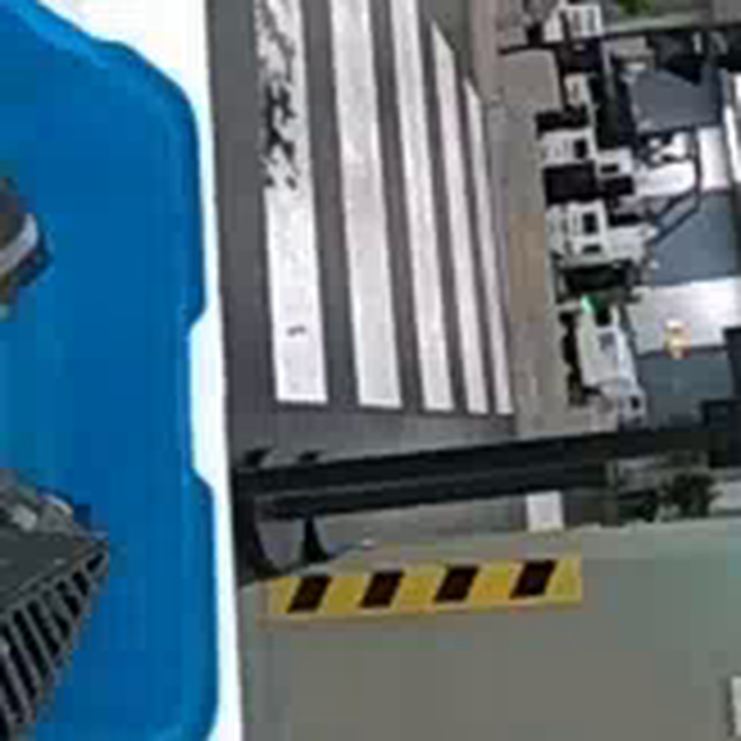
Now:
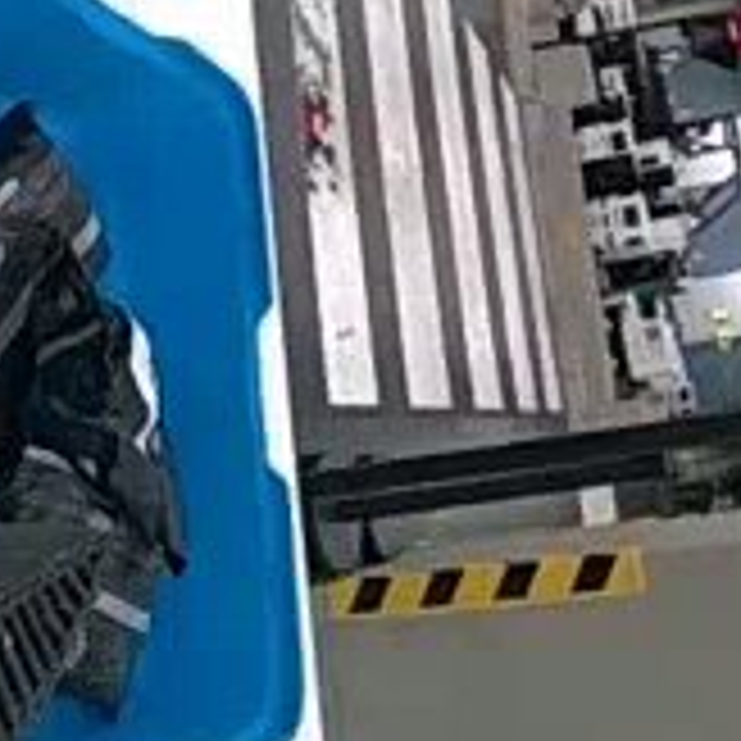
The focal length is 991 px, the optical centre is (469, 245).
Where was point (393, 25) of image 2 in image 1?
[358, 22]
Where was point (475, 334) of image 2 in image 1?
[428, 334]
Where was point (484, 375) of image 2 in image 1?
[435, 376]
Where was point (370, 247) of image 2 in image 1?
[325, 245]
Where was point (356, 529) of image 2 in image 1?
[298, 528]
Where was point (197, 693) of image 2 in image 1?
[112, 696]
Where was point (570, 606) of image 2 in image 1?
[510, 611]
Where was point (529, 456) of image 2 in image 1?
[475, 461]
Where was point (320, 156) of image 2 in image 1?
[279, 152]
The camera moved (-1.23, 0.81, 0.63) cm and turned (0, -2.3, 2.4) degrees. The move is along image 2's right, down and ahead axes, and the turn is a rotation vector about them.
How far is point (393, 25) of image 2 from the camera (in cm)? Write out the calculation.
In image 1: (358, 22)
Lens distortion: small
With the camera's turn undone = (358, 22) rotated by (0, 2.3, -2.4) degrees = (389, 27)
Shift in x = 389 - 393 = -4 px, too small to triangulate
Depth by eye ≈ 410.3 cm
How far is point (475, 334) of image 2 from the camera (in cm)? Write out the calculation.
In image 1: (428, 334)
Lens distortion: small
With the camera's turn undone = (428, 334) rotated by (0, 2.3, -2.4) degrees = (472, 335)
Shift in x = 472 - 475 = -3 px, too small to triangulate
Depth by eye ≈ 452.2 cm
